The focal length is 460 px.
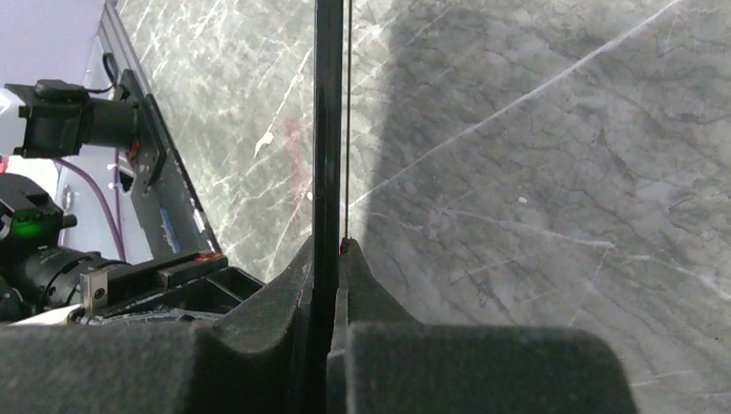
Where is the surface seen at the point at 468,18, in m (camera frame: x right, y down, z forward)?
(0.059, -0.109, 0.261)

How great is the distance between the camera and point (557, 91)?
0.741 ft

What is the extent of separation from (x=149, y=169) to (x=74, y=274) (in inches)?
12.36

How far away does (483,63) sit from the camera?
0.255m

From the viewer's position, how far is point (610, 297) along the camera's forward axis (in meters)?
0.209

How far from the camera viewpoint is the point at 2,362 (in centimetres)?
3.1

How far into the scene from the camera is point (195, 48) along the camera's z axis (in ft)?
1.657

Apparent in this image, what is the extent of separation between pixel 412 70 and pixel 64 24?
727 millimetres

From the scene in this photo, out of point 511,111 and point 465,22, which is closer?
point 511,111

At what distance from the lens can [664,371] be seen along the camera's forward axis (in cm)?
19.5

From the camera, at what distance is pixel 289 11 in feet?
1.254

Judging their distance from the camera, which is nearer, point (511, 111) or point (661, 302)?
point (661, 302)

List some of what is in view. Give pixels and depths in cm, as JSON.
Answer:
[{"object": "grey marbled worktop", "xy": [582, 150], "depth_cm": 21.8}]

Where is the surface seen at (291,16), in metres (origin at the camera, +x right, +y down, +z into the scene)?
(-0.063, -0.162, 0.380)

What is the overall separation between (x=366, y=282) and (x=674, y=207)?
158 mm

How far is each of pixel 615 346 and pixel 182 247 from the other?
0.438 metres

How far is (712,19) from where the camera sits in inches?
7.23

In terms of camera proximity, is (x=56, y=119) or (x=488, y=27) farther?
(x=56, y=119)
